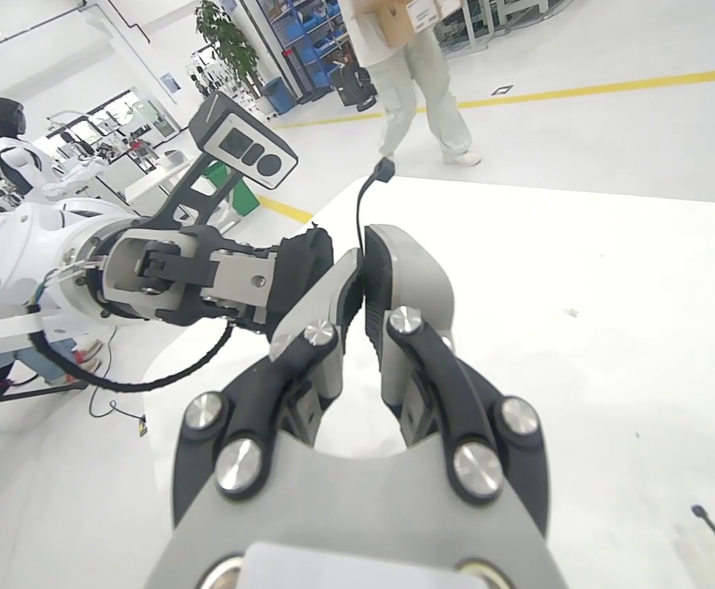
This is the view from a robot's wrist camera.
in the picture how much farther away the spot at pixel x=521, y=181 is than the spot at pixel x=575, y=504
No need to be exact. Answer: about 1.2 m
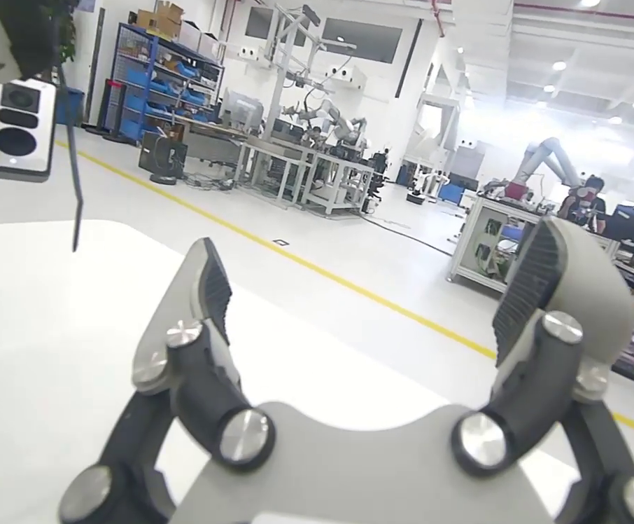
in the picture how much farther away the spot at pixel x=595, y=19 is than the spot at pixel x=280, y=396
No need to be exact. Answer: about 3.2 m
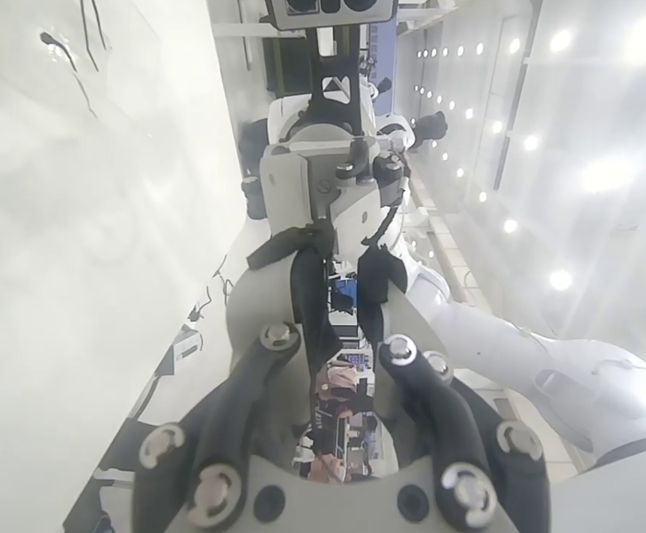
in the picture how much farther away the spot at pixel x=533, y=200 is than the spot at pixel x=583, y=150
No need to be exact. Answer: about 0.7 m
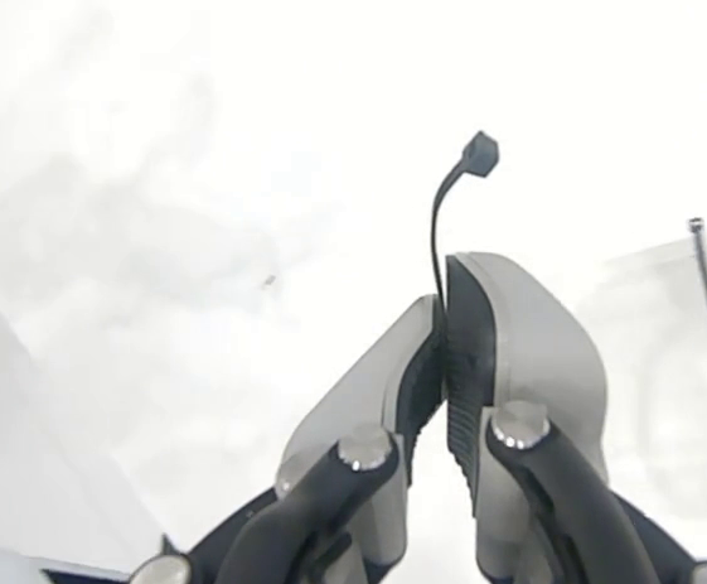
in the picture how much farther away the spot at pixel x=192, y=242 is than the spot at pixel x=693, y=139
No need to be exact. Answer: about 0.2 m
